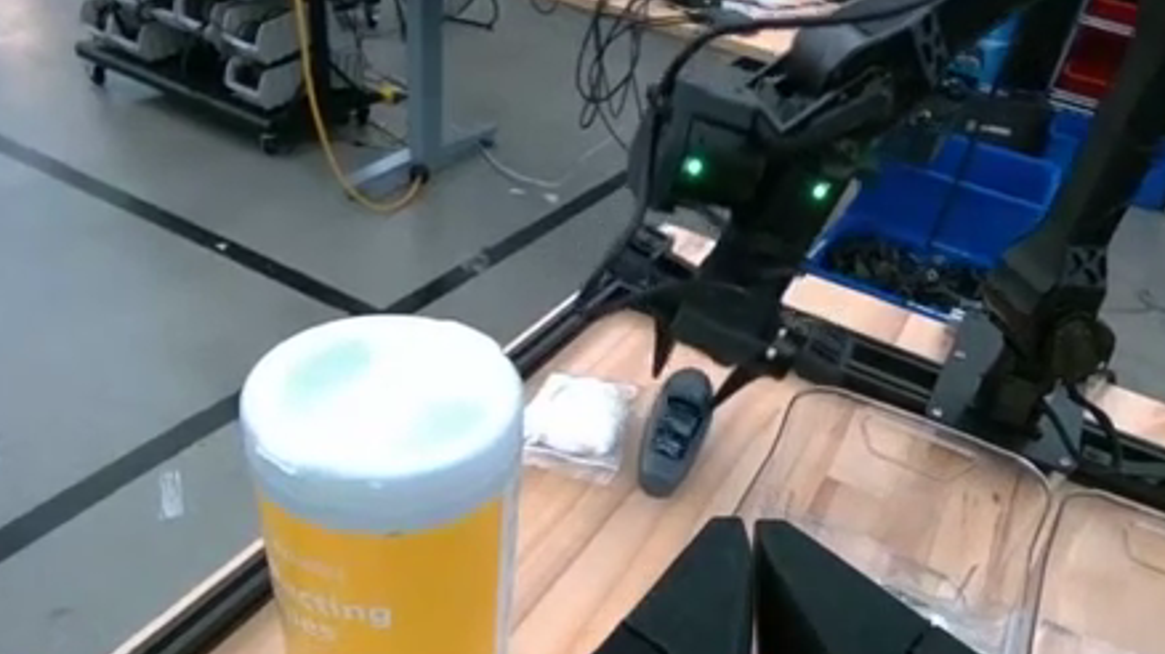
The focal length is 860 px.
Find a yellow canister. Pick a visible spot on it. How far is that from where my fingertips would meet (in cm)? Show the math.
Where the fingertips would meet: pixel (754, 564), depth: about 11.0 cm
Yellow canister: pixel (381, 397), depth: about 33.1 cm
Forward = object depth - fingertip depth = 33.1 - 11.0 = 22.1 cm
Right of the fingertips: about -12.3 cm
Down from the fingertips: about -2.5 cm
Total distance = sqrt(forward^2 + right^2 + down^2) = sqrt(22.1^2 + (-12.3)^2 + (-2.5)^2) = 25.4 cm
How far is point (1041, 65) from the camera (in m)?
3.420
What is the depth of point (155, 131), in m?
2.826
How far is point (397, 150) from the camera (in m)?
2.969
